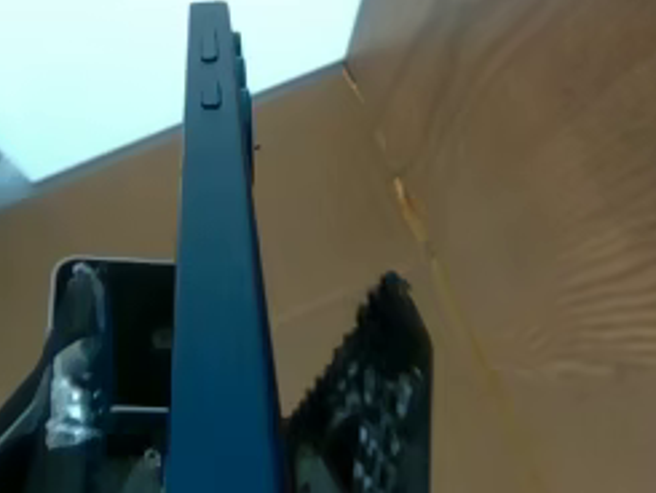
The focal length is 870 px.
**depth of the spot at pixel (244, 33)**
72 cm

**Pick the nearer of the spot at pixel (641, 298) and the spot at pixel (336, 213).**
the spot at pixel (641, 298)

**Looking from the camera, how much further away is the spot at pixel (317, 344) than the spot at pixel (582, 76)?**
40 cm

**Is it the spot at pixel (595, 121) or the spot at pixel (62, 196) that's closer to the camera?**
the spot at pixel (595, 121)

